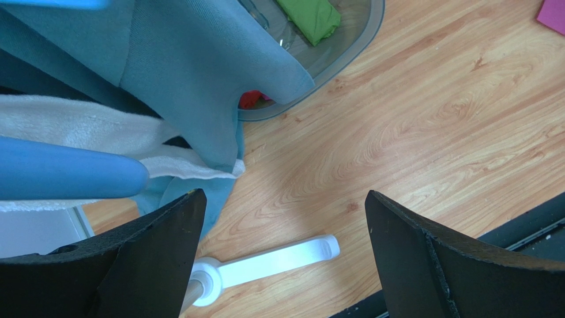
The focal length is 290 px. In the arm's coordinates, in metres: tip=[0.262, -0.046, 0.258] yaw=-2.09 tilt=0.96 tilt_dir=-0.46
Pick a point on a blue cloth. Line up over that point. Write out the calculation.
Blue cloth: at (165, 188)
Going straight down, the gripper lands at: (301, 190)
Gap right in the picture ≈ -0.179 m
Gap up in the picture ≈ 0.000 m
Picture right, in the arm's axes = (cos(yaw), sin(yaw)) = (cos(-2.09), sin(-2.09)) = (-0.496, -0.868)
Picture up, in the arm's axes = (-sin(yaw), cos(yaw)) = (0.868, -0.496)
Move = gap right × picture right + gap up × picture up = -0.179 × (-0.496, -0.868) + 0.000 × (0.868, -0.496) = (0.089, 0.155) m
Goal = tip + move = (0.262, -0.046) + (0.089, 0.155) = (0.351, 0.109) m
Distance to move = √(0.089² + 0.155²) = 0.179 m
Lined up before the move (within 0.02 m)? 0.179 ≥ 0.02, so no
